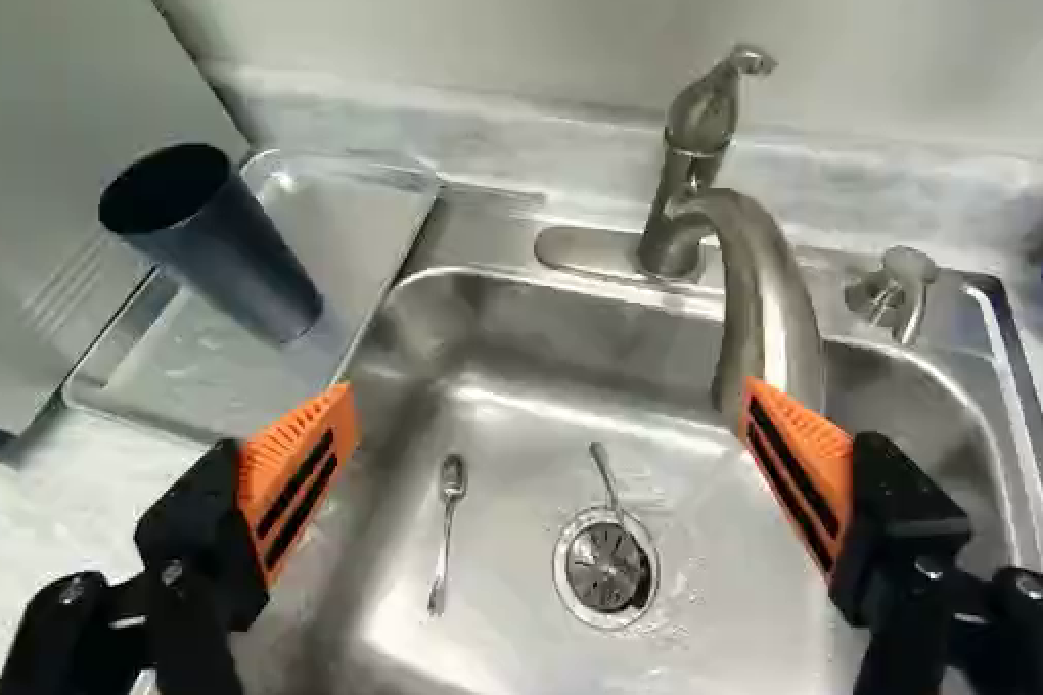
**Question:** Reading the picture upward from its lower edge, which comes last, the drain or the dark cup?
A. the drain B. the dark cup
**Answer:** B.

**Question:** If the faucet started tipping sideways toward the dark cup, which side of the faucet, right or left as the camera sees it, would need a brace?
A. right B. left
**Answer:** B.

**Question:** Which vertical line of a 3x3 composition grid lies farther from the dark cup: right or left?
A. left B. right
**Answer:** B.

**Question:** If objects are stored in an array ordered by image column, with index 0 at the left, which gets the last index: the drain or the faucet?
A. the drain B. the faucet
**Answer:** B.

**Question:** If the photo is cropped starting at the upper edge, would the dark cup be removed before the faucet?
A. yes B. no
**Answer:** A.

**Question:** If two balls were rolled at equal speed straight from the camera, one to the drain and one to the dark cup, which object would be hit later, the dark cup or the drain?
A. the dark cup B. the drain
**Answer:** B.

